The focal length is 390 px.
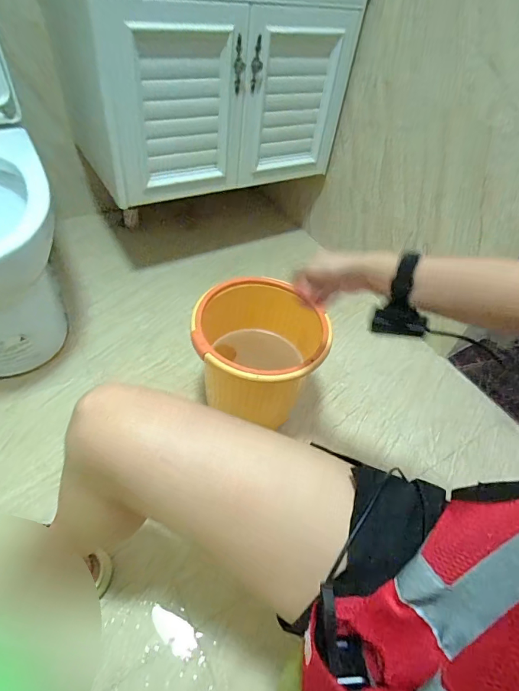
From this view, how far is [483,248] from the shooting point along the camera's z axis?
3.019 ft

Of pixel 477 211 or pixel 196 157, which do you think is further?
pixel 196 157

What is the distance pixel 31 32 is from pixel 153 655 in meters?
1.39

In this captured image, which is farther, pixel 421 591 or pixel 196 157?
pixel 196 157

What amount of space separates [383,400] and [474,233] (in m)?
0.45

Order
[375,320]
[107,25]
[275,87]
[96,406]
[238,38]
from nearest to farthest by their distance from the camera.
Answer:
[96,406]
[375,320]
[107,25]
[238,38]
[275,87]

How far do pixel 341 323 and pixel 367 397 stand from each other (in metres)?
0.23

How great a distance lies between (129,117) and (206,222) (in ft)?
1.43

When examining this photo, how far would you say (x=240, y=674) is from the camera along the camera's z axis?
2.102ft

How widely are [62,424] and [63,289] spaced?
16.91 inches

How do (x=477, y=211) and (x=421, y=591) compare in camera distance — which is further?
(x=477, y=211)

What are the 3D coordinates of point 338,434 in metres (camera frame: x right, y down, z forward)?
(0.186, 0.209, 0.914)

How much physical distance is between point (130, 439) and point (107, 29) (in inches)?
29.89

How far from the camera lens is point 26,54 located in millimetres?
1005

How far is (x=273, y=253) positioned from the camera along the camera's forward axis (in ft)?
4.43

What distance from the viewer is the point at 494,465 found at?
0.91 m

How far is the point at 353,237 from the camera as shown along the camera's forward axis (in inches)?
51.00

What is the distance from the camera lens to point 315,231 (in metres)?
1.29

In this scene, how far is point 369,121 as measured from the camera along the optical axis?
1.13 metres

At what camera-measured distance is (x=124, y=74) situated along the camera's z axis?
769mm

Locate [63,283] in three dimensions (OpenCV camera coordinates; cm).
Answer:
(-56.9, -18.1, 112.8)

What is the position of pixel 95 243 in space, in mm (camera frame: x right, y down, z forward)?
(-519, -323, 1229)

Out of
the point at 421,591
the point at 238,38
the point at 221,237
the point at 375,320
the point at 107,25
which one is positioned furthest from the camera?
the point at 221,237
